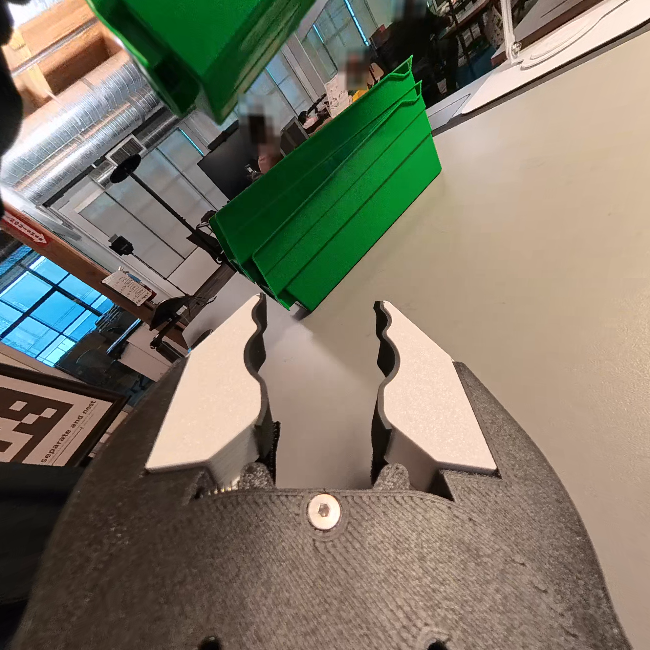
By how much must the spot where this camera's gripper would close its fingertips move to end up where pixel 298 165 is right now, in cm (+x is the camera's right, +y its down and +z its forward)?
(-2.5, -14.6, 12.2)

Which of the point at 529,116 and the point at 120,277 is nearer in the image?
the point at 529,116

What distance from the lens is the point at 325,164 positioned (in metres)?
0.29

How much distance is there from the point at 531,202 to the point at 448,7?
14.099ft

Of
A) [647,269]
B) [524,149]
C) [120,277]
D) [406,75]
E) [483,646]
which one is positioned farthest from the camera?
[120,277]

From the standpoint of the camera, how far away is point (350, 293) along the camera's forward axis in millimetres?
313

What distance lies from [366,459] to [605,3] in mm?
653

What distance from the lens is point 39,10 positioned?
2.14m

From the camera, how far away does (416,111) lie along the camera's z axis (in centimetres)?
32.0

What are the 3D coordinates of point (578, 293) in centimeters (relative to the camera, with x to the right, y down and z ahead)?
(14.2, -1.8, 15.3)

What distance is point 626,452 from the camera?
104mm

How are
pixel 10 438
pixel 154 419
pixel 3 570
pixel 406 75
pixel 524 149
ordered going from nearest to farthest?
pixel 154 419 → pixel 3 570 → pixel 524 149 → pixel 406 75 → pixel 10 438

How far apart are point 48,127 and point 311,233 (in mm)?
5003

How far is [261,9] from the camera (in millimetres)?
161

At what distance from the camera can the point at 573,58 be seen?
32.8 cm

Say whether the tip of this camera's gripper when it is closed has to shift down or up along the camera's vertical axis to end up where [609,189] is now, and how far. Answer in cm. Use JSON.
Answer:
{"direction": "up", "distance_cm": 7.6}

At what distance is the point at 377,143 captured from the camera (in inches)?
12.13

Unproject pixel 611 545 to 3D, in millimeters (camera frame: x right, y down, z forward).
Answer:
(97, 75, 93)

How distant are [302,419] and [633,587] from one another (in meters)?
0.18

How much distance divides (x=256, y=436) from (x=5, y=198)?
16.906 feet

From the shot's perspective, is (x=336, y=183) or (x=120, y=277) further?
(x=120, y=277)

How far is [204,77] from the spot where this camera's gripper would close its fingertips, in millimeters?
151

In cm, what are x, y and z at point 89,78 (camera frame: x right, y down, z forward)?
(-293.4, -306.9, 339.8)

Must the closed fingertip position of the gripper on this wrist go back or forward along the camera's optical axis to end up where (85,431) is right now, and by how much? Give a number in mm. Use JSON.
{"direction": "forward", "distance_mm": 409}

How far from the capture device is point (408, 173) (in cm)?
34.1

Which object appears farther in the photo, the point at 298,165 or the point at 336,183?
the point at 336,183
